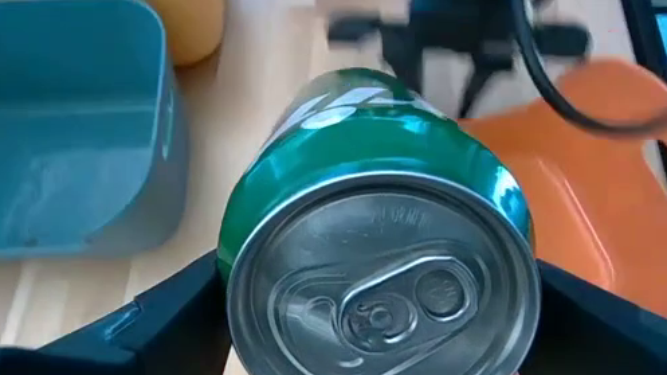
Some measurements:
left/right shift for the blue bin @ x=12, y=135 (meters) = 0.30 left
the blue bin @ x=12, y=135 distance from lens (meters) = 0.41
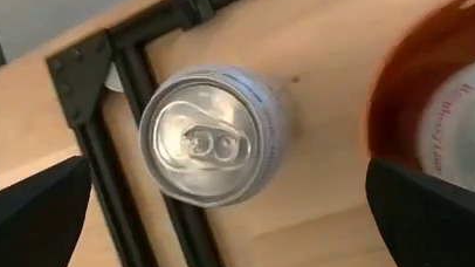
left/right shift for the black frame rail @ x=144, y=246 (meters) = 0.04 left
the black frame rail @ x=144, y=246 distance from lens (meters) = 0.30
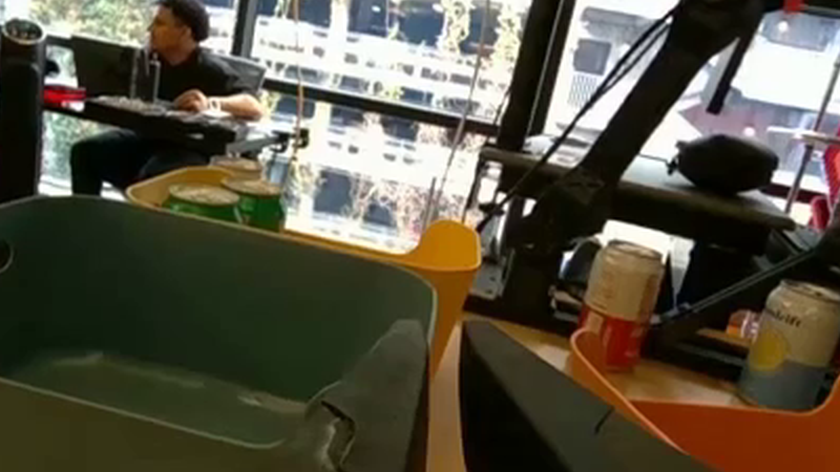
left/right shift for the blue-grey bin @ x=148, y=334 (meters) = 0.17 left
the blue-grey bin @ x=148, y=334 distance from lens (meters) = 0.49
